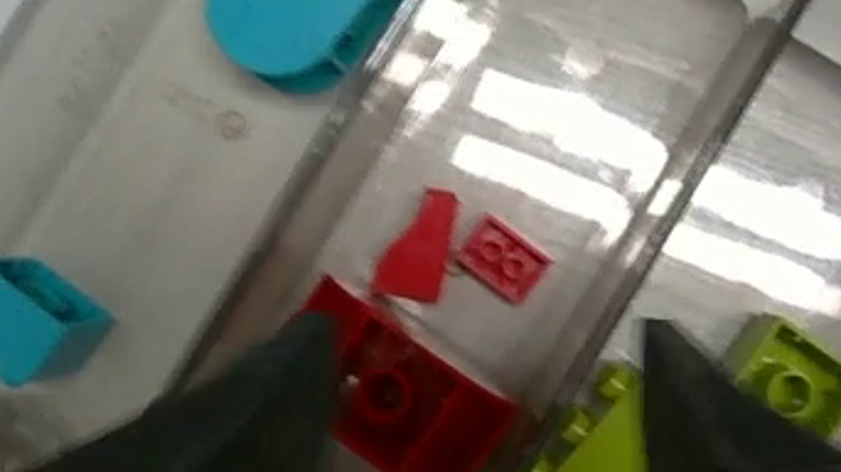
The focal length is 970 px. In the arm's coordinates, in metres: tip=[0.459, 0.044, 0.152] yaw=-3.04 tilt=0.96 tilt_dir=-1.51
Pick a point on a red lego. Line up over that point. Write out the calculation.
Red lego: pixel (419, 419)
Where the gripper would land: (474, 320)
Offset right in the image ≈ -0.014 m
Offset up in the image ≈ -0.025 m
Image right, in the arm's axes = (cos(yaw), sin(yaw)) = (cos(-3.04), sin(-3.04)) = (-0.995, -0.101)
Image up, in the arm's axes = (-sin(yaw), cos(yaw)) = (0.101, -0.995)
Move = offset right * image right + offset up * image up = -0.014 * (-0.995, -0.101) + (-0.025) * (0.101, -0.995) = (0.011, 0.026) m
Target = tip + move = (0.459, 0.044) + (0.011, 0.026) = (0.470, 0.070) m
Distance to move = sqrt(0.011^2 + 0.026^2) = 0.028 m
Lined up already (within 0.02 m)? 0.028 >= 0.02, so no
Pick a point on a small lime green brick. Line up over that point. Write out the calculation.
Small lime green brick: pixel (812, 387)
Where the gripper would land: (474, 320)
Offset right in the image ≈ 0.094 m
Offset up in the image ≈ -0.018 m
Image right, in the arm's axes = (cos(yaw), sin(yaw)) = (cos(-3.04), sin(-3.04)) = (-0.995, -0.101)
Image up, in the arm's axes = (-sin(yaw), cos(yaw)) = (0.101, -0.995)
Move = offset right * image right + offset up * image up = 0.094 * (-0.995, -0.101) + (-0.018) * (0.101, -0.995) = (-0.095, 0.008) m
Target = tip + move = (0.459, 0.044) + (-0.095, 0.008) = (0.364, 0.052) m
Distance to move = sqrt((-0.095)^2 + 0.008^2) = 0.095 m
Lined up already (within 0.02 m)? 0.095 >= 0.02, so no
